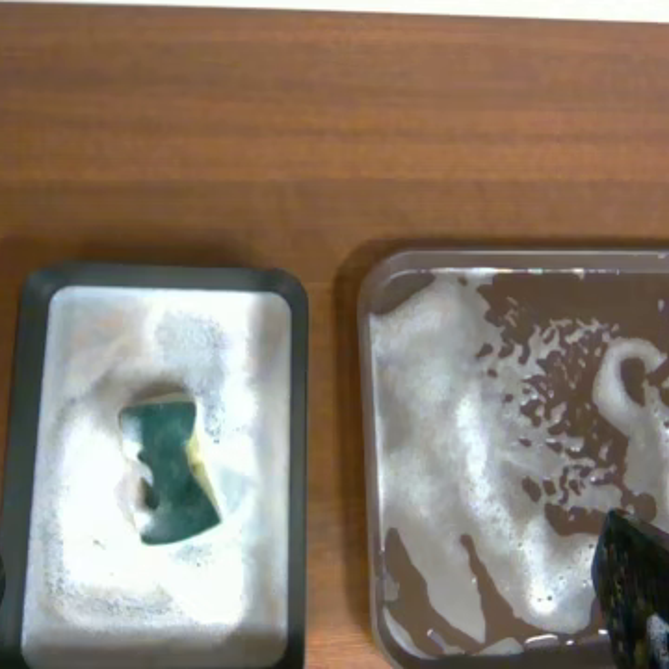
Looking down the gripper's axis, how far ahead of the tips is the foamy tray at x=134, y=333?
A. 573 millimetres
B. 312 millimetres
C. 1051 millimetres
B.
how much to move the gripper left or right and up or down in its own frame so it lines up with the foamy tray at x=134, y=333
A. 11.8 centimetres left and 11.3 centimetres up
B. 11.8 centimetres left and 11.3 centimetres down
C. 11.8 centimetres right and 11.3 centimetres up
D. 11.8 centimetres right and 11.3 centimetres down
B.
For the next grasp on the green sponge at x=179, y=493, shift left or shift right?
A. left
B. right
A.
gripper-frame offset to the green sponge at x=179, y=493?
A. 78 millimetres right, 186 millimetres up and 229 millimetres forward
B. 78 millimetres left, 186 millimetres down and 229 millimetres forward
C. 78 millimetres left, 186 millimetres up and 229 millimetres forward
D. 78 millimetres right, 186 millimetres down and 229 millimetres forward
B.
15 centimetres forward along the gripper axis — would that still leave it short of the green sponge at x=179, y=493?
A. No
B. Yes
B.
